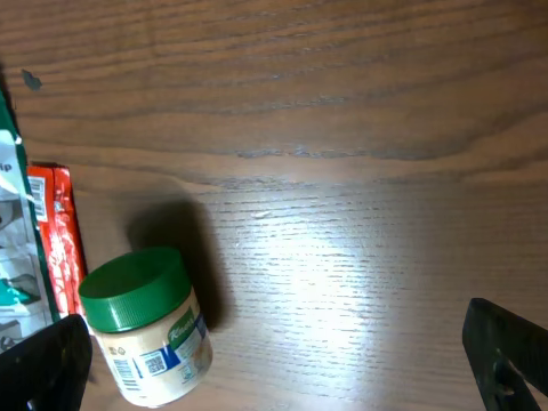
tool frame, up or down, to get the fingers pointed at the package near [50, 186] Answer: It's down.
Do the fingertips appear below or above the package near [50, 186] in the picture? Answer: In the picture, the fingertips are below the package near [50, 186].
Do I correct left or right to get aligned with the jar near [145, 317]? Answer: The jar near [145, 317]? left.
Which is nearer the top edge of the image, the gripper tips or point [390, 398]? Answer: The gripper tips are nearer the top of the image than point [390, 398].
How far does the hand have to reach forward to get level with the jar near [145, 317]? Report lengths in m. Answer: 0.095 meters forward.
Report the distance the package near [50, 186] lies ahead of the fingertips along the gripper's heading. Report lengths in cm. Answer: Approximately 17.0 centimeters.
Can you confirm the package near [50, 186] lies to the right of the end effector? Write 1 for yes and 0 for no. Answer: 0
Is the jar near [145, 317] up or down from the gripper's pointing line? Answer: The gripper should go down.
